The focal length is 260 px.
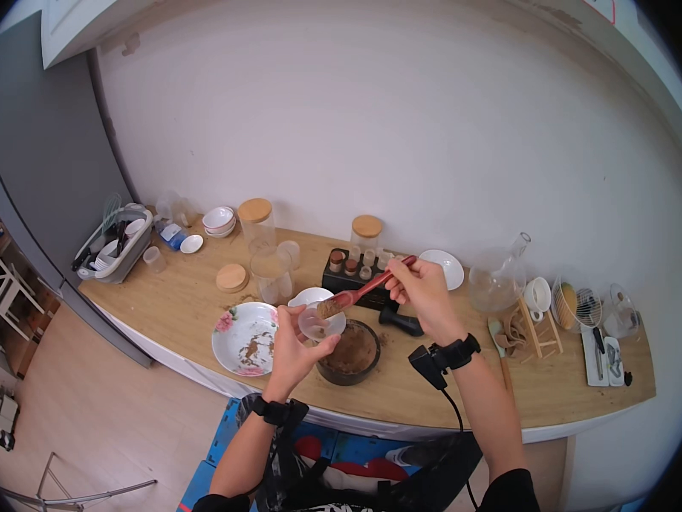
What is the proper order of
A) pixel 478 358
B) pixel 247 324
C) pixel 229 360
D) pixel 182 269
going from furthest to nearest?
pixel 182 269, pixel 247 324, pixel 229 360, pixel 478 358

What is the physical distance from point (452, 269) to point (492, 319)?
19.3cm

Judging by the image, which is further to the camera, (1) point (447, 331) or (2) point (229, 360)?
(2) point (229, 360)

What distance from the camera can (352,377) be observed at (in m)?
0.48

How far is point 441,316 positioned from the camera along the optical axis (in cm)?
30.4

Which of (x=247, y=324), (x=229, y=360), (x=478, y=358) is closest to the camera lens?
(x=478, y=358)

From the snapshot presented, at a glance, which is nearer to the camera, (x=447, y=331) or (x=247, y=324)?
(x=447, y=331)

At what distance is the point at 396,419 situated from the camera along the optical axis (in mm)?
504

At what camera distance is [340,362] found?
50.4cm

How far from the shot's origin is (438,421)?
0.51 m

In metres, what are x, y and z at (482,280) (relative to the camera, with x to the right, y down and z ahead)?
(0.402, 0.068, 0.666)

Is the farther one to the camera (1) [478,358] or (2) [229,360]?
(2) [229,360]

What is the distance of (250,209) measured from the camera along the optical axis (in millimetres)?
694

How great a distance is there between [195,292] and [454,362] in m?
0.69

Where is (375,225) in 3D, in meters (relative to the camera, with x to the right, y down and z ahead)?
(0.097, -0.086, 0.732)

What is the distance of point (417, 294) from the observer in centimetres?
32.8

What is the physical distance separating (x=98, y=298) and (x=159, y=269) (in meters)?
0.27

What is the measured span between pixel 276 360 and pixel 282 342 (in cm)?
3.0

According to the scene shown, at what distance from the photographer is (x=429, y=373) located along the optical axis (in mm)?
334

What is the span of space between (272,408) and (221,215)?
2.237 feet

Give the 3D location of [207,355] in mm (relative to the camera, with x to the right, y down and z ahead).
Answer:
(-327, 245, 553)

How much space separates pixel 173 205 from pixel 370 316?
810 mm

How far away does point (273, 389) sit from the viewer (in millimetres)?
337
